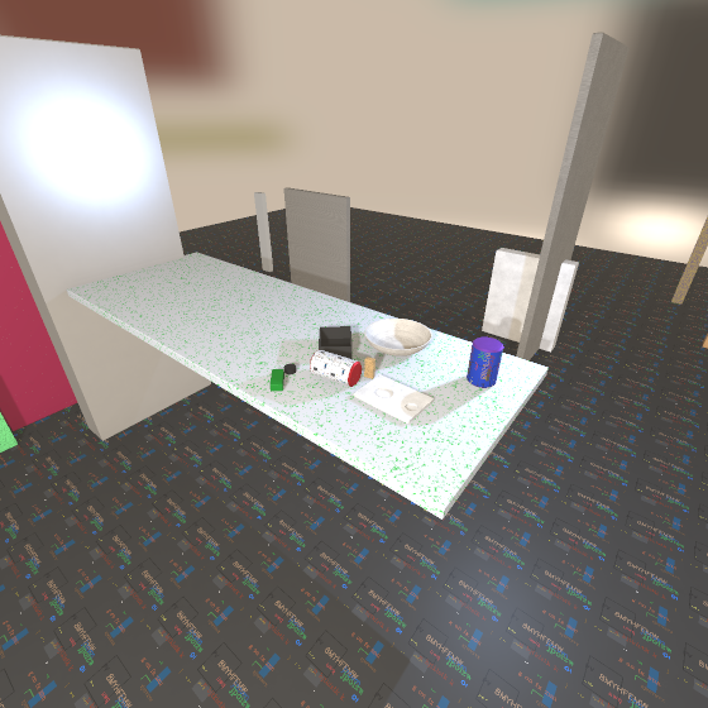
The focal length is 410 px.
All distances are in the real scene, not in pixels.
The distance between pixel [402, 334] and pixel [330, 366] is 32.5 centimeters.
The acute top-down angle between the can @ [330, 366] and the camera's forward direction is 60 deg.
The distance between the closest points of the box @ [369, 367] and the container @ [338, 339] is 8.3 centimeters.
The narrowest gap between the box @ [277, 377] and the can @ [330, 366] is 6.8 centimeters.
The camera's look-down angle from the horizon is 31 deg.
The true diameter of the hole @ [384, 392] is 4.5 centimeters.
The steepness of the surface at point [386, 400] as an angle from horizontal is 5 deg.
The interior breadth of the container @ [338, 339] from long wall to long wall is 8.8 centimeters.
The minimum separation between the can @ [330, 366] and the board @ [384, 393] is 2.1 centimeters.
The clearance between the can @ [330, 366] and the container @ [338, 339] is 3.4 centimeters.
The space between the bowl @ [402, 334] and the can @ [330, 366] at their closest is 10.1 centimeters.
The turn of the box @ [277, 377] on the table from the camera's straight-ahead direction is 5 deg.
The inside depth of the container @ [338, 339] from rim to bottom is 4.0 centimeters.
